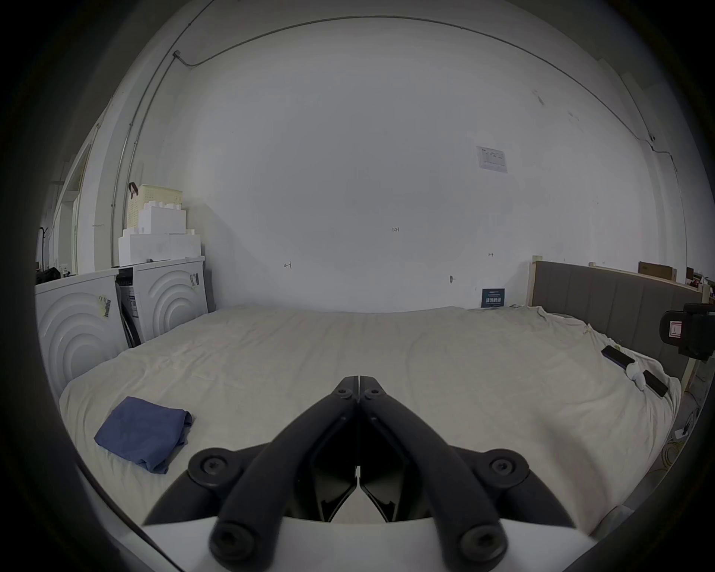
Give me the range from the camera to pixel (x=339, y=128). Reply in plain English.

I'd say 1.069 m.

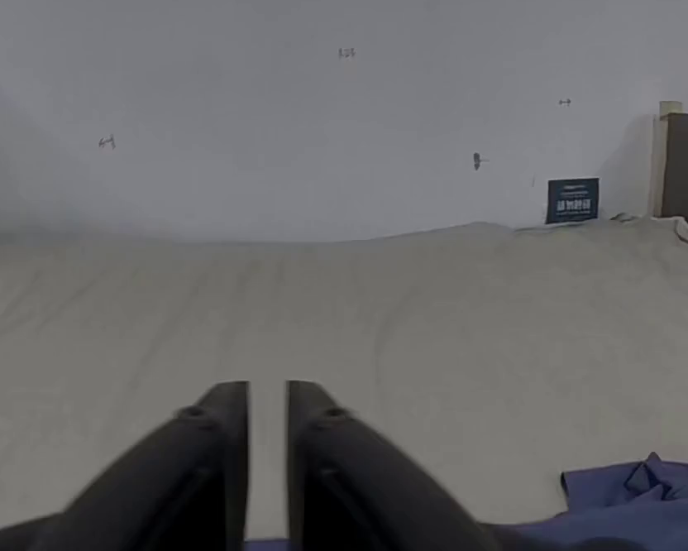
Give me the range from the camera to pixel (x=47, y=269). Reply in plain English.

I'd say 0.879 m.

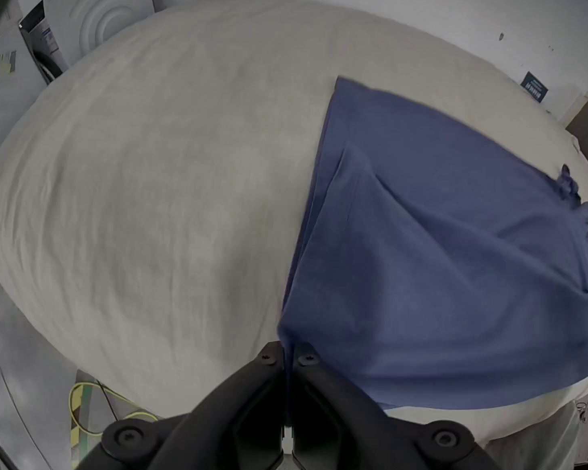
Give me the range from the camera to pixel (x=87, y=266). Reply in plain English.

I'd say 0.135 m.

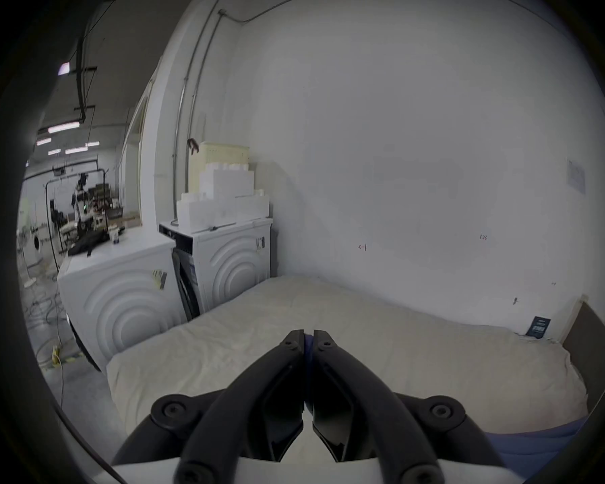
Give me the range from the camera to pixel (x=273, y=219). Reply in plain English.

I'd say 1.396 m.

